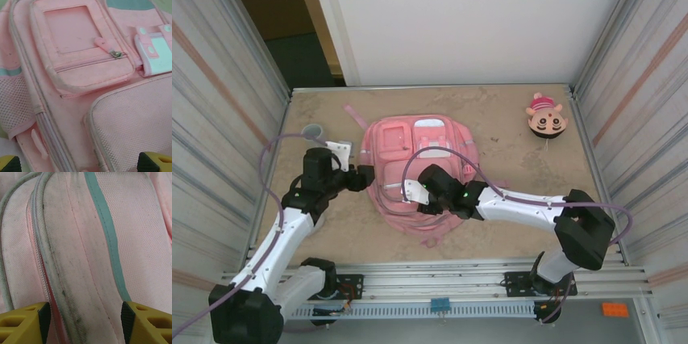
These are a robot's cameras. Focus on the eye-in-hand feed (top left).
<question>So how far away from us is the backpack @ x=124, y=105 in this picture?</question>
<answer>Roughly 21.3 cm.</answer>
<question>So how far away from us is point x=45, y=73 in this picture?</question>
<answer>Roughly 21.8 cm.</answer>
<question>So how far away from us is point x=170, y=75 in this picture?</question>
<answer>Roughly 26.0 cm.</answer>
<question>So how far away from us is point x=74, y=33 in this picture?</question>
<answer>Roughly 25.1 cm.</answer>
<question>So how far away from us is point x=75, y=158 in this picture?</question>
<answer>Roughly 18.5 cm.</answer>
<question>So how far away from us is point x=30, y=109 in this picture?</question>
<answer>Roughly 21.8 cm.</answer>
